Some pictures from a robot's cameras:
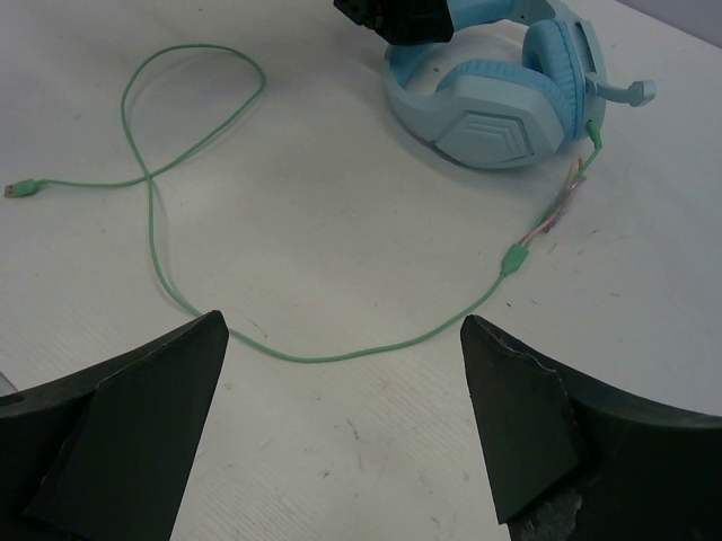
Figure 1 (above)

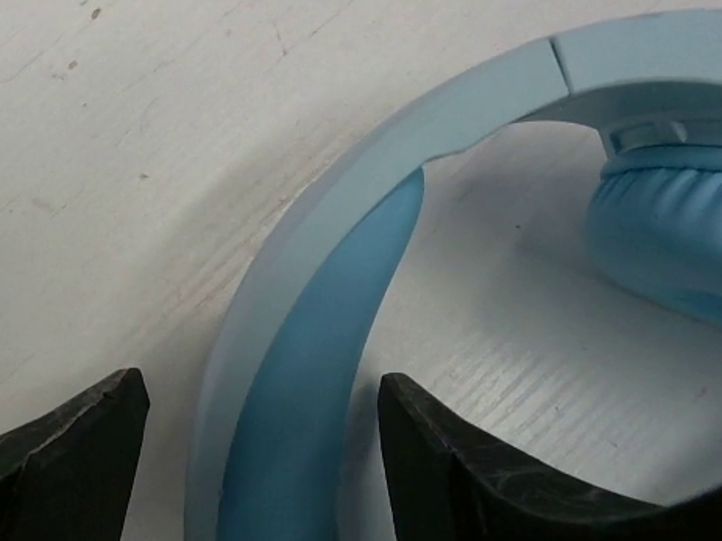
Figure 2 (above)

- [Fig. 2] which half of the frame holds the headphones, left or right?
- right
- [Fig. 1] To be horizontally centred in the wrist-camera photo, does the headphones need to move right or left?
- left
